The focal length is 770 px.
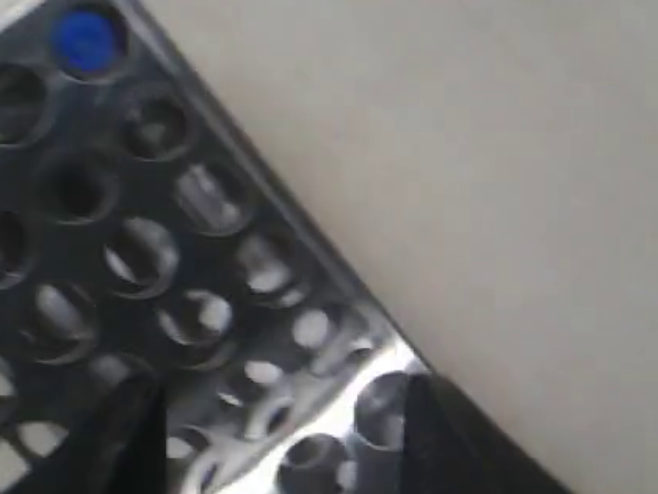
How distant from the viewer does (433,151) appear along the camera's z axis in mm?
299

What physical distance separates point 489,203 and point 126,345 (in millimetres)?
161

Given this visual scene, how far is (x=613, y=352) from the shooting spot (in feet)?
1.039

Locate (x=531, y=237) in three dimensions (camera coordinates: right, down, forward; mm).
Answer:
(80, -4, 308)

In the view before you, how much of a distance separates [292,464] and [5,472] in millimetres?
76

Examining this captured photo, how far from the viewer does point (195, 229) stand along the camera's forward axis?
0.669 feet

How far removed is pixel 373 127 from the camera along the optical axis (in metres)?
0.295

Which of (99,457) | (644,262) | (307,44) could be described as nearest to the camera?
(99,457)

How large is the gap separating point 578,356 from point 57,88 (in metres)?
0.223

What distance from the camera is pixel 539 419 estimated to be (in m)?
0.313

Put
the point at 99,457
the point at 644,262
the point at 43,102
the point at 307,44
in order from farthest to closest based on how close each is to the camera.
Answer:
the point at 644,262
the point at 307,44
the point at 43,102
the point at 99,457

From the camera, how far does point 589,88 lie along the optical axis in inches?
12.16

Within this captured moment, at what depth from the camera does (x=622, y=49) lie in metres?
0.310

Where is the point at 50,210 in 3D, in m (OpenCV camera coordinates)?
(-0.072, -0.009, 0.198)

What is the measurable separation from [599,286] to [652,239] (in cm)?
2.9

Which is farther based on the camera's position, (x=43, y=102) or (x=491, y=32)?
(x=491, y=32)

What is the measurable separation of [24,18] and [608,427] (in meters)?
0.261

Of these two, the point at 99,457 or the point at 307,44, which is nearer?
the point at 99,457

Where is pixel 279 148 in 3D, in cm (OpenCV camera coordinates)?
(-1.9, -3.7, 29.0)

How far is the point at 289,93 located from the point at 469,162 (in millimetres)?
75

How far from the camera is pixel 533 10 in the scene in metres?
0.303

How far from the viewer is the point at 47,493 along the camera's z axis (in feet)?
0.265

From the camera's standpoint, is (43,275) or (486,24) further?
(486,24)
